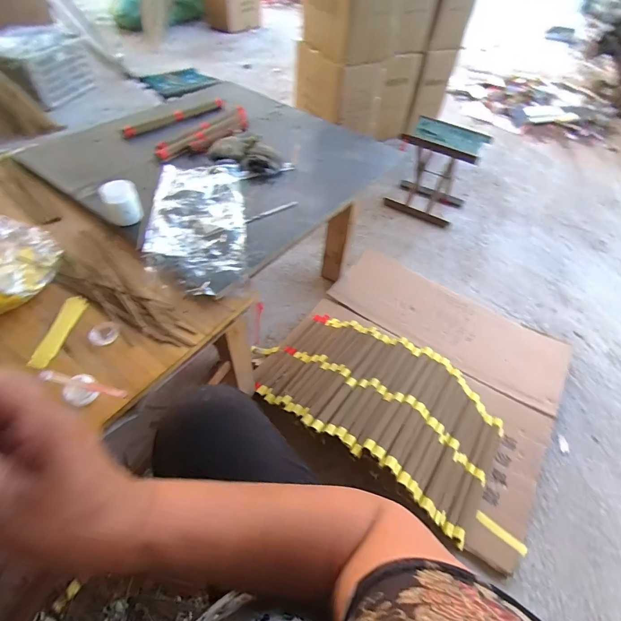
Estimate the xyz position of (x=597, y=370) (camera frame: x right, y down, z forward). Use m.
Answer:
(0.870, 0.181, 1.087)

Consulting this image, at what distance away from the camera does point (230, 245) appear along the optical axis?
25.75 inches

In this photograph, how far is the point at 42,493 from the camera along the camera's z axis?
0.17 metres

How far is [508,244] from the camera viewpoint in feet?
4.70

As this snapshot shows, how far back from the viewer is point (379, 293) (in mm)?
1209

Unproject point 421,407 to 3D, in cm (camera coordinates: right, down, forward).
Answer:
(24.3, 21.0, 78.1)

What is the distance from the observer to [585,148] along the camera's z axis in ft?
6.65

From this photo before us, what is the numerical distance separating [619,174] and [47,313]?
253.8cm

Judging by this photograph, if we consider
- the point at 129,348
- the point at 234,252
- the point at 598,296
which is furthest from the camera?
the point at 598,296

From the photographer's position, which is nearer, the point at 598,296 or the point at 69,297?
the point at 69,297

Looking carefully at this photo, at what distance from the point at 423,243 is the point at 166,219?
41.07 inches

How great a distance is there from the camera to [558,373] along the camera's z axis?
3.370 feet

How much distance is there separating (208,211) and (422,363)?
0.58 meters

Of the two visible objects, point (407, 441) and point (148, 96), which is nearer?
point (407, 441)

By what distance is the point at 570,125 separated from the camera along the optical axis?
2.12 meters

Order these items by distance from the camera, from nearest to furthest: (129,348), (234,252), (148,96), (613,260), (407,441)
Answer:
(129,348) → (234,252) → (407,441) → (613,260) → (148,96)

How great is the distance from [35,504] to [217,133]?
964mm

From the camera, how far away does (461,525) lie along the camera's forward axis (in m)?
0.77

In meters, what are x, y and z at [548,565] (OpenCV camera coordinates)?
(0.503, 0.540, 0.759)

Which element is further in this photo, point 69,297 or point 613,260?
point 613,260

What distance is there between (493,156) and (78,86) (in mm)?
2258

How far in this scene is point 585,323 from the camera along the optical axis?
120.5cm

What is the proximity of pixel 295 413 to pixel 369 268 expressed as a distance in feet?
2.05
